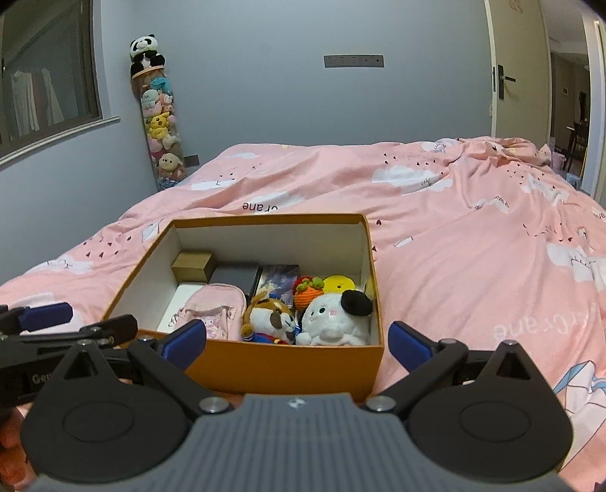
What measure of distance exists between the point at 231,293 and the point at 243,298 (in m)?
0.02

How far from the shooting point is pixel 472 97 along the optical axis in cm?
149.1

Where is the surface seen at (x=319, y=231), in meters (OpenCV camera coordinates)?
(0.031, -0.034, 0.398)

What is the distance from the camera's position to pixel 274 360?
239 millimetres

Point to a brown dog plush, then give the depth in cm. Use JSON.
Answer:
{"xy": [271, 320], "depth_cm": 31.2}

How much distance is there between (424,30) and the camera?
53.03 inches

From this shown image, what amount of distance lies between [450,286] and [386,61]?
1928 mm

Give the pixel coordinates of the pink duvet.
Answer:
(474, 227)

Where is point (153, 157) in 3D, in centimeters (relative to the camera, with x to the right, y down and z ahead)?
(-111.7, -76.6, 189.8)

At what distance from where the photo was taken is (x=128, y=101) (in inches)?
62.05

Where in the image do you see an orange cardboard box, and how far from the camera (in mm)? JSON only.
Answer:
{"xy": [288, 369], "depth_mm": 247}

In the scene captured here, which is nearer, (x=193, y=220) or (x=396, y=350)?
(x=396, y=350)

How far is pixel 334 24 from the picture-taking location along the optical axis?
1460 millimetres

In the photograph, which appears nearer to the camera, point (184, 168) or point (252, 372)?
point (252, 372)

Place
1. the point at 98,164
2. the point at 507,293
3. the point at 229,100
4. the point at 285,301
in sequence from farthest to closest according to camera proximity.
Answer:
1. the point at 229,100
2. the point at 98,164
3. the point at 285,301
4. the point at 507,293

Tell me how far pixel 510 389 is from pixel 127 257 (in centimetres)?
56.7

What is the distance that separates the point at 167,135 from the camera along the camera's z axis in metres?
1.82

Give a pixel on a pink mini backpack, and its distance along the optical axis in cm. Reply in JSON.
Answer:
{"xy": [212, 310], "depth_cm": 32.5}

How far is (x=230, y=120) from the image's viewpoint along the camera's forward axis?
1.90 meters

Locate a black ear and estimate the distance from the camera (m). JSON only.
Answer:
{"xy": [357, 303], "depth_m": 0.289}

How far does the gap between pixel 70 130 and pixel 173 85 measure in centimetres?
92.0

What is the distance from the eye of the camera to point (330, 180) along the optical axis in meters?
0.68
